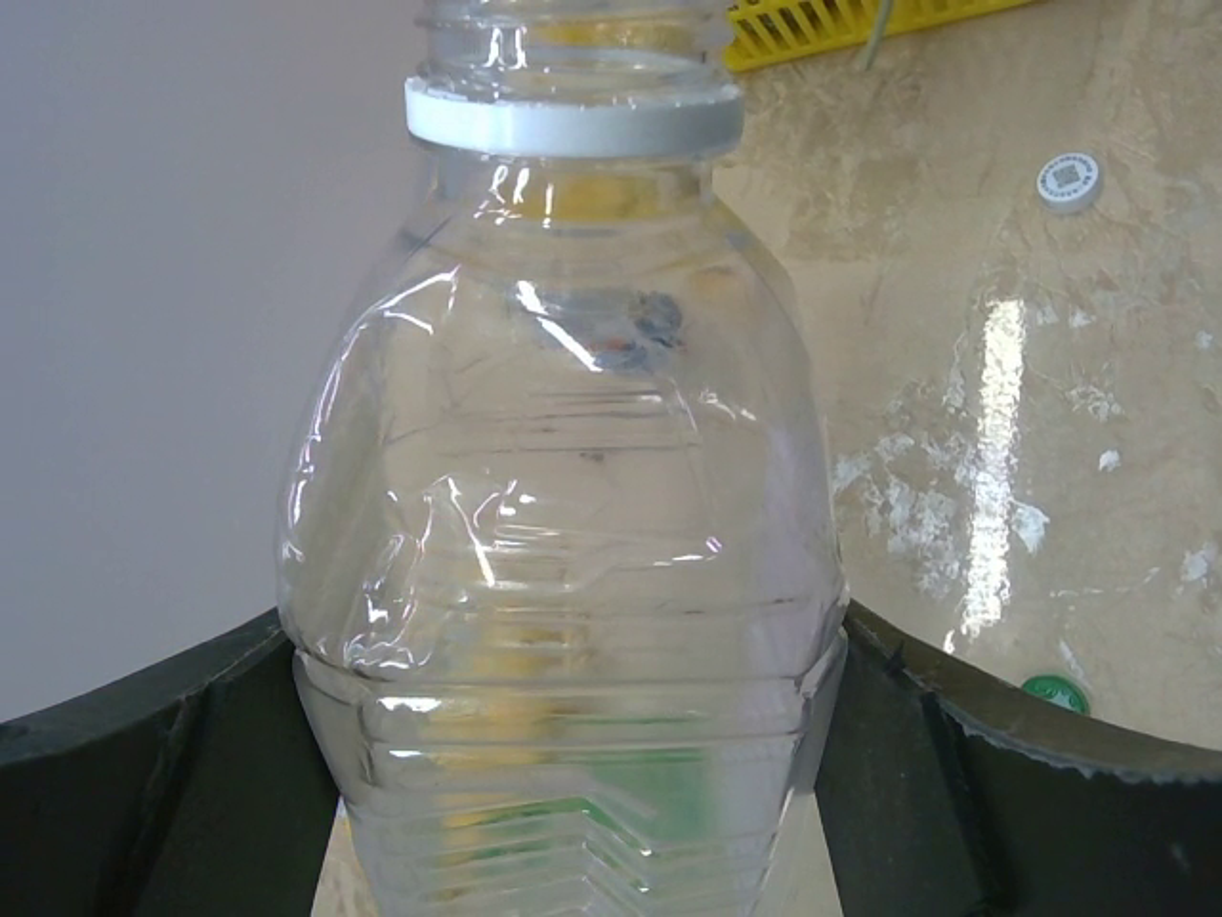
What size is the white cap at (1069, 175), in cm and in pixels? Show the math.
Actual size ≈ 3.4 cm
Edges: (1069, 153), (1069, 213)
Size in the image = 213 - 153 = 60 px
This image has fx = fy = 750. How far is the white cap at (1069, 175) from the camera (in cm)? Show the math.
Depth = focal length · actual size / size in the image = 750 · 3.4 / 60 = 42.5 cm
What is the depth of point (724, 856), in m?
0.109
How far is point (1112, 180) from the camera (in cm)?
39.6
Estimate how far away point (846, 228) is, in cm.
47.8
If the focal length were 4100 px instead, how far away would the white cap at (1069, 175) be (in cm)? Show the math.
Depth = focal length · actual size / size in the image = 4100 · 3.4 / 60 = 232.3 cm
